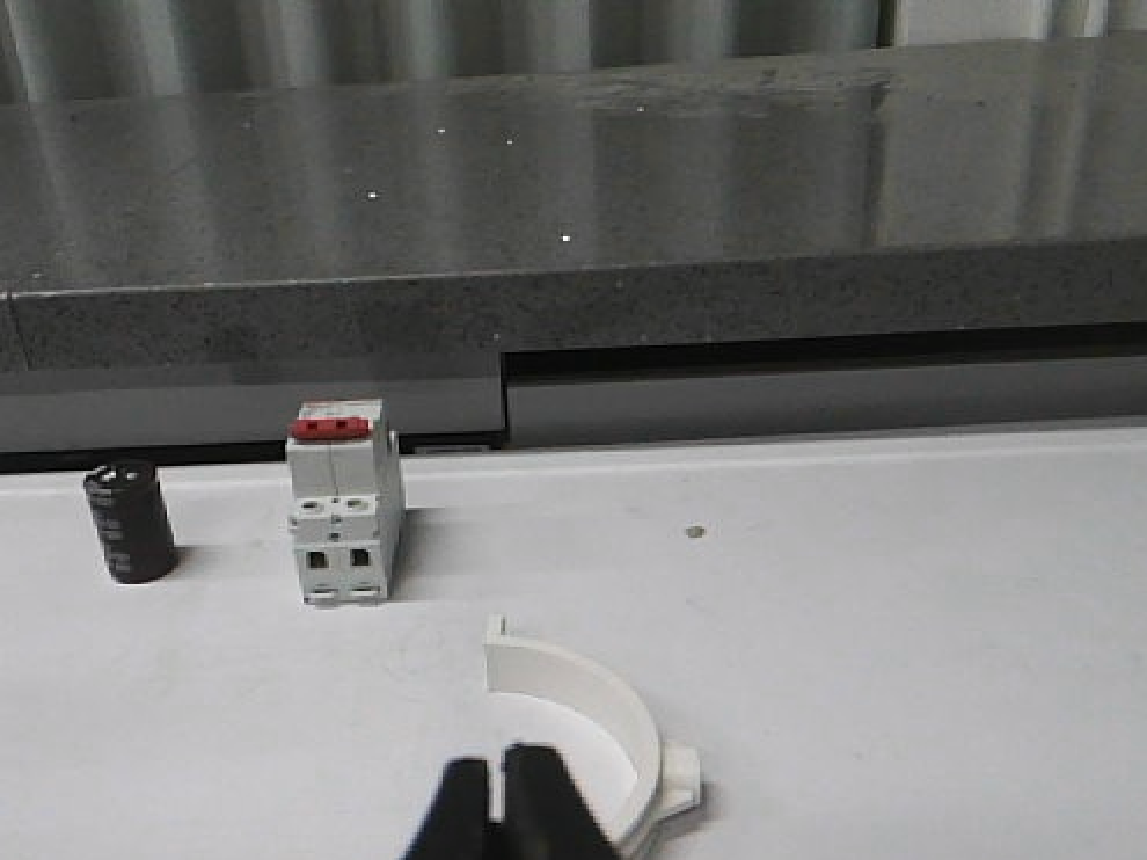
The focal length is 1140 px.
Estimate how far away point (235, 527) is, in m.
0.527
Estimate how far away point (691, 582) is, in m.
0.463
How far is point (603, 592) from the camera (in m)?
0.463
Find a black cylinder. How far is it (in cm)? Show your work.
Location: (126, 504)
Edge pixels: (115, 461), (145, 580)
Apparent size = √((145 - 115)² + (580 - 461)²) = 123 px
Real size ≈ 5.2 cm
Depth = focal length × real size / apparent size = 1140 × 5.2 / 123 = 48.2 cm
